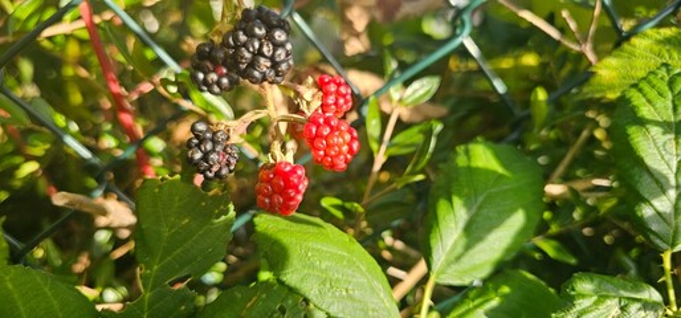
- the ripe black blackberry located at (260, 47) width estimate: 2.0cm
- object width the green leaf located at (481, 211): 3.3cm
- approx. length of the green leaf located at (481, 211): 4.7cm
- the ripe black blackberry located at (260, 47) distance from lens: 37.8cm
